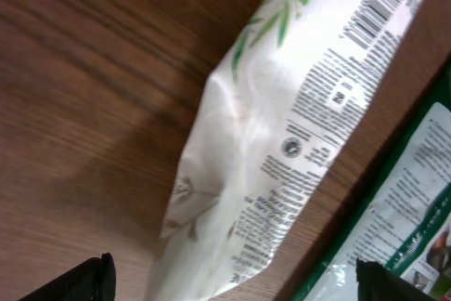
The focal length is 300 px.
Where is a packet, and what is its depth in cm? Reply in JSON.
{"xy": [295, 78], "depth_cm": 11.3}
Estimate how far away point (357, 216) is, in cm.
19.1
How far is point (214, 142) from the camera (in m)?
0.12
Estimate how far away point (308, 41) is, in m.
0.11
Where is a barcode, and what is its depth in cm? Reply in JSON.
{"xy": [366, 26], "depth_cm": 11.0}
